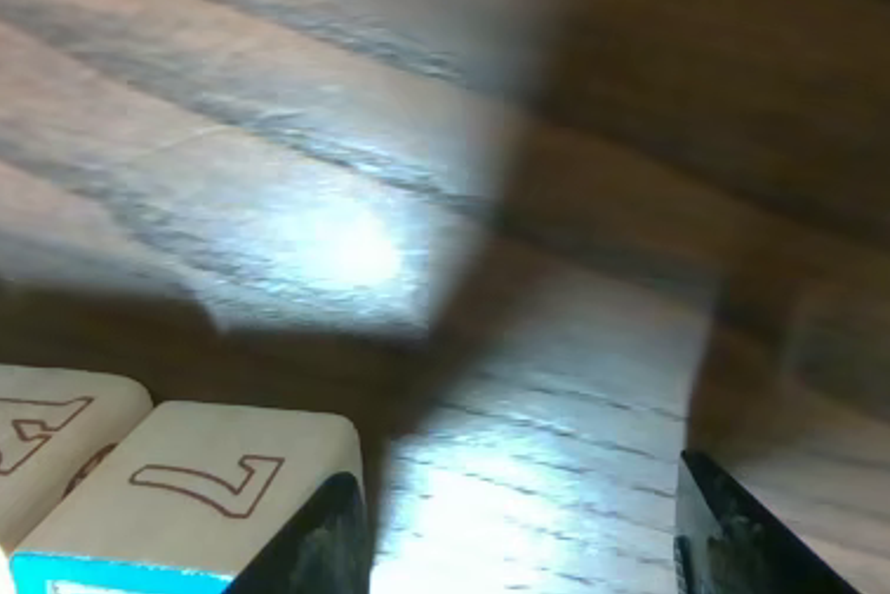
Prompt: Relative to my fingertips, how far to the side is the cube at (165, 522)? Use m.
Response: It comes to 0.04 m left.

